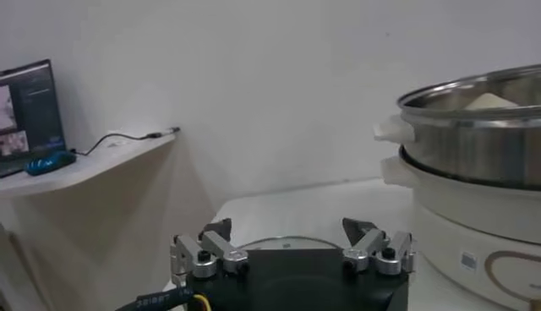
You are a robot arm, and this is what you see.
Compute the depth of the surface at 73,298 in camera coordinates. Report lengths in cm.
Roughly 96.7 centimetres.
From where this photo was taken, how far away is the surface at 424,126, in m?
I'd say 0.304 metres.
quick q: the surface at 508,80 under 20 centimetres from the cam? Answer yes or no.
No
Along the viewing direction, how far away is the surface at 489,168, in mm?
I'd estimate 253 millimetres.
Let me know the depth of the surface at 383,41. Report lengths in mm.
Approximately 600 millimetres.
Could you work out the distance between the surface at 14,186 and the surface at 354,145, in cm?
Roughly 66.5 centimetres in a straight line.
